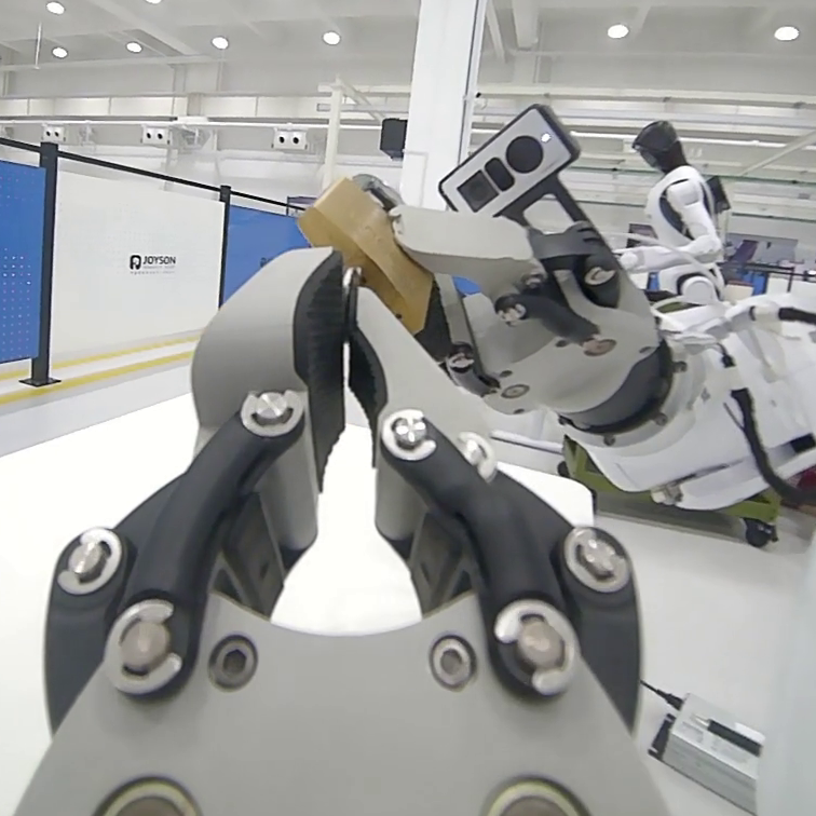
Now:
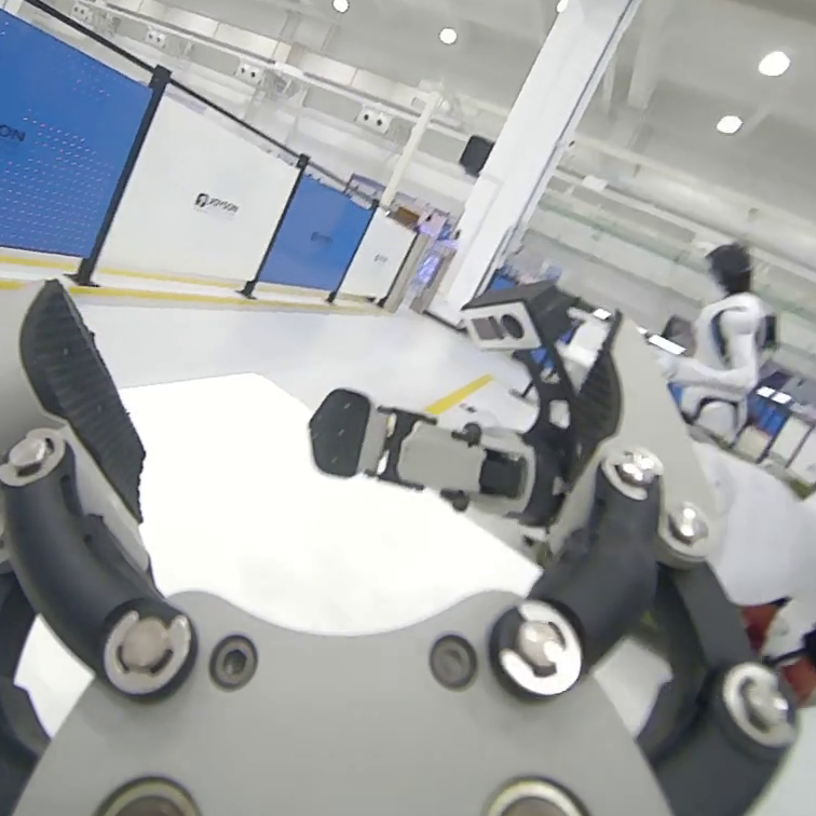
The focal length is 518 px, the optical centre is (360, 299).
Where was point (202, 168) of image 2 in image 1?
[126, 231]
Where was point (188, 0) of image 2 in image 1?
[73, 87]
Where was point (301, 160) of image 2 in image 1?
[223, 192]
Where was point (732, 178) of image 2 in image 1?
[638, 78]
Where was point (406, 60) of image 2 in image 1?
[300, 73]
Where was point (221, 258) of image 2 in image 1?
[175, 313]
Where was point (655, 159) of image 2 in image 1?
[562, 84]
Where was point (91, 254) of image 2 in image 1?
[39, 351]
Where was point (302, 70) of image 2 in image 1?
[206, 116]
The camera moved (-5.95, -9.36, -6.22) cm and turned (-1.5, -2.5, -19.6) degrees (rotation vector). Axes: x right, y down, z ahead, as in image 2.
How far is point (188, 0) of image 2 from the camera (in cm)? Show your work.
Match in image 1: (73, 87)
Lens distortion: small
Corrected for the turn = (73, 87) rotated by (1.5, 2.5, 19.6) degrees = (186, -5)
Disparity in y = -5 - 0 = -5 px, too small to triangulate
Depth by eye ~ 930.9 cm
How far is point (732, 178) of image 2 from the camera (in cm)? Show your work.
Match in image 1: (638, 78)
Lens distortion: too large to triangulate
Depth by eye ~ 765.3 cm
